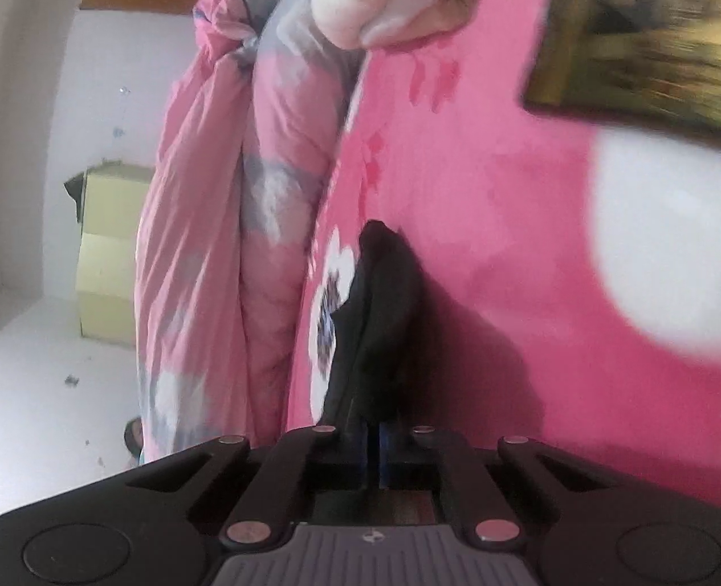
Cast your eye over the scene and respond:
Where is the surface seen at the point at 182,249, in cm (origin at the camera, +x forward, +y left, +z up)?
(69.1, 30.7, 7.7)

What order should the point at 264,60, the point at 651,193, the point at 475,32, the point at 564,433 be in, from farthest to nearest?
the point at 264,60 > the point at 475,32 > the point at 564,433 > the point at 651,193

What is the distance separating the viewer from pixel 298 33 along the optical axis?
0.64 m

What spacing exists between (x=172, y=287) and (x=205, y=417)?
249 millimetres

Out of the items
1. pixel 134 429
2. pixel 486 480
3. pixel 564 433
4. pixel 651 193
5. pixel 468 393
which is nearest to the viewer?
pixel 486 480

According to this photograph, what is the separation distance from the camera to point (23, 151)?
2073 millimetres

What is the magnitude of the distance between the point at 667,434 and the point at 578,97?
121 millimetres

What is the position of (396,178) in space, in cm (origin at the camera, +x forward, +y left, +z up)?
(39.1, -3.4, 10.8)

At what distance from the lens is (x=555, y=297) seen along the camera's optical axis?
0.469 feet

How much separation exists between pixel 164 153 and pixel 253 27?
346 millimetres

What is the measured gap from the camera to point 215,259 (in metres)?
0.72

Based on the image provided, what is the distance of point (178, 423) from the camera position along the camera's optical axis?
2.398ft

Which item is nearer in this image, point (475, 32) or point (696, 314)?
point (696, 314)

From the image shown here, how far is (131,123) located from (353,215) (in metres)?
2.43

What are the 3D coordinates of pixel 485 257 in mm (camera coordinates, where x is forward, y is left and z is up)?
(196, -59, 17)

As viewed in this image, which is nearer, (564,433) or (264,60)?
(564,433)

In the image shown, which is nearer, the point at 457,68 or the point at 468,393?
the point at 468,393

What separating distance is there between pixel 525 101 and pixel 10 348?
9.583 feet

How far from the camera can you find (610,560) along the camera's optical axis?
0.04 metres

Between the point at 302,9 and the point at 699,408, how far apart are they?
2.576 ft

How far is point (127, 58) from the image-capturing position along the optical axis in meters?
2.05

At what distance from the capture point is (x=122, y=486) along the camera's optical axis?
6.3cm

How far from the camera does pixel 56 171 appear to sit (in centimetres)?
222.1
